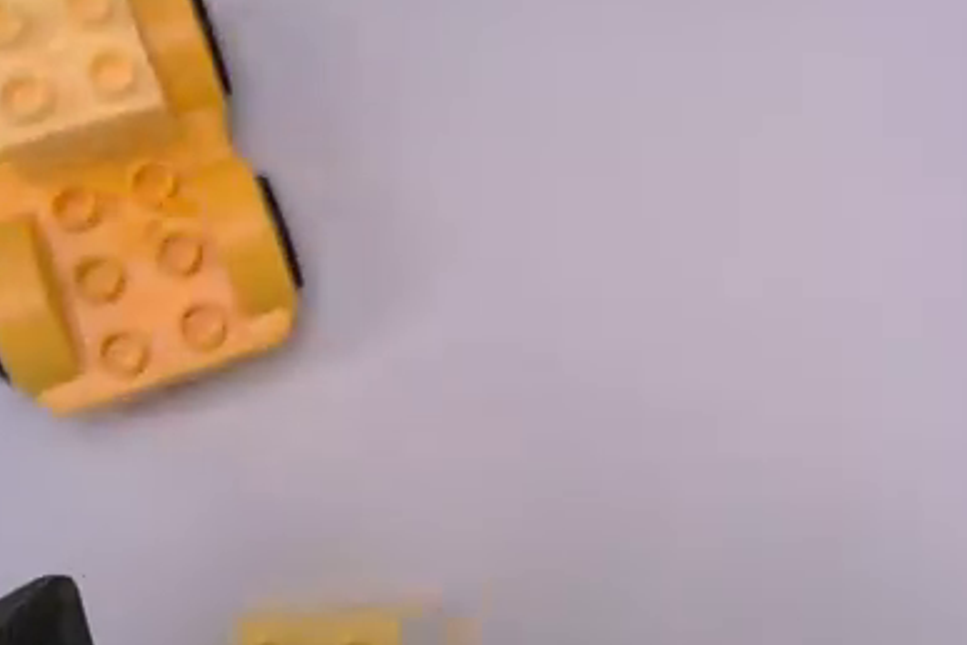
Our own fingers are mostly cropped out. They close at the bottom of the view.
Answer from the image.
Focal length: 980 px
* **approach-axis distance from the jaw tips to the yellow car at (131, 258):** 11 centimetres
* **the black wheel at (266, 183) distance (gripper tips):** 14 centimetres
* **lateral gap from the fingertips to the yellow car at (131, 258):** left: 9 centimetres
